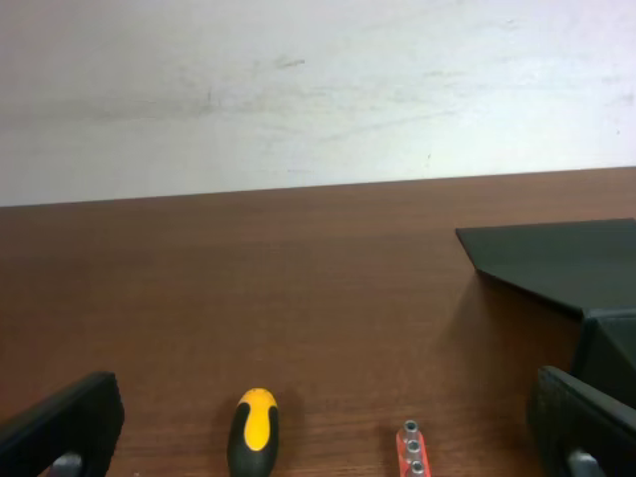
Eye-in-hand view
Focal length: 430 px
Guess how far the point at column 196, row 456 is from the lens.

26.8 centimeters

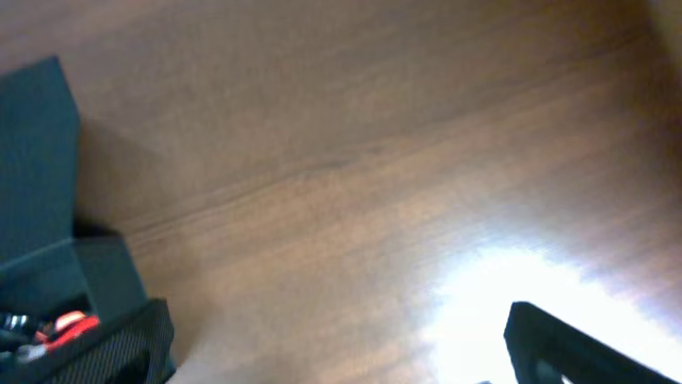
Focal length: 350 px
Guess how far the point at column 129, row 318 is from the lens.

7.9 centimeters

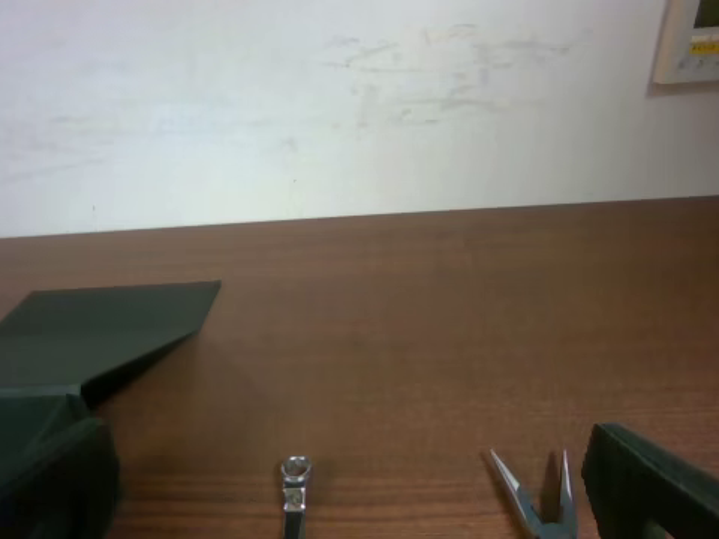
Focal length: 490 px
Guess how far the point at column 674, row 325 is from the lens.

39.6 centimeters

